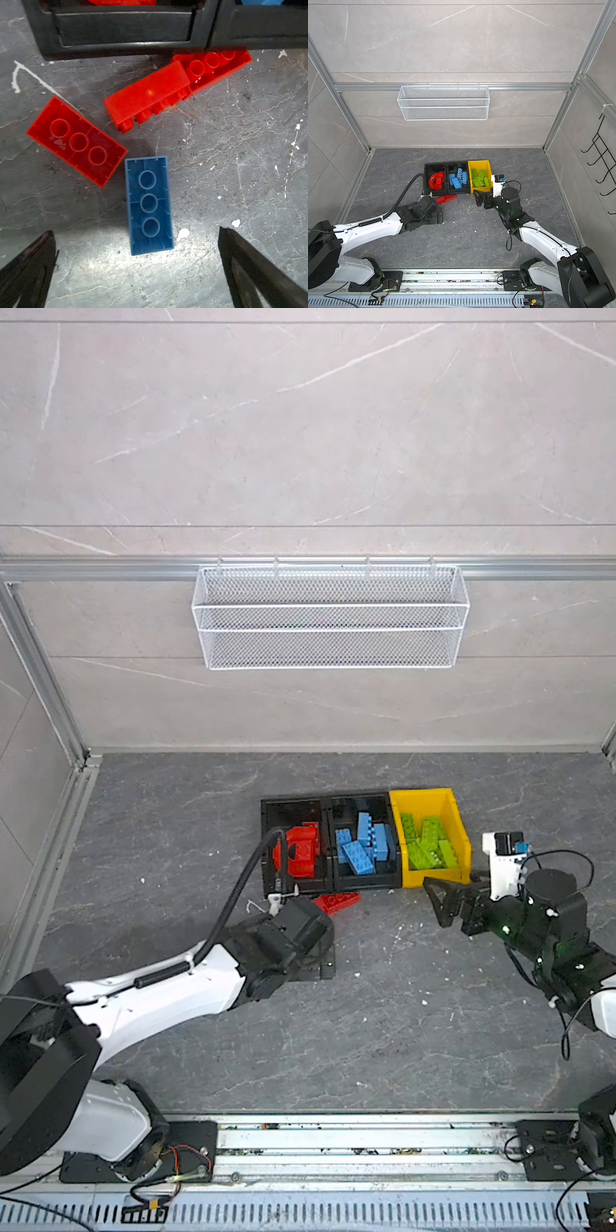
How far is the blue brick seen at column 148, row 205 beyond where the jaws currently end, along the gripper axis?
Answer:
approximately 1.5 inches
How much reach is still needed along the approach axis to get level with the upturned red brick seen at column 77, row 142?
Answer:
approximately 2.1 inches
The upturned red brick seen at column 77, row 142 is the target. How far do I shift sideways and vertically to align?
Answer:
left 1.8 inches, up 1.2 inches
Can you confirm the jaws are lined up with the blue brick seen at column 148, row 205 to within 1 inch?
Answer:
yep
